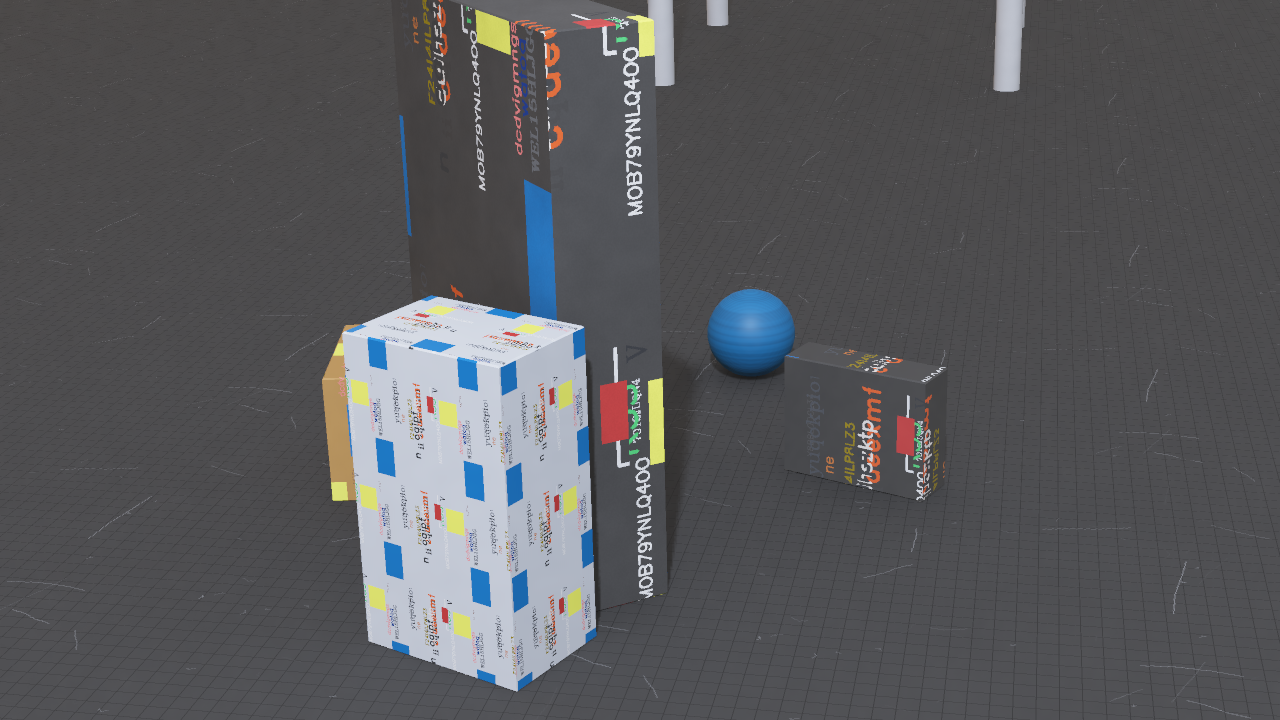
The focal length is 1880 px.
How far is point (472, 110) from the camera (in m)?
0.907
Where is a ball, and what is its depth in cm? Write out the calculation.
Pixel: (751, 332)
Endpoints: (751, 289), (751, 376)
Span in the image = 376 − 289 = 87 px
Real span ≈ 5.6 cm
Distance = focal length × real span / span in the image = 1880 × 5.6 / 87 = 121.0 cm
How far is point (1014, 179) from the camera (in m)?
1.674
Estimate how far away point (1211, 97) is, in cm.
196.7
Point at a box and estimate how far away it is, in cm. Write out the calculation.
Pixel: (473, 487)
Endpoints: (462, 302), (476, 677)
Span in the image = √((476 − 462)² + (677 − 302)²) = 375 px
Real span ≈ 17.2 cm
Distance = focal length × real span / span in the image = 1880 × 17.2 / 375 = 86.2 cm
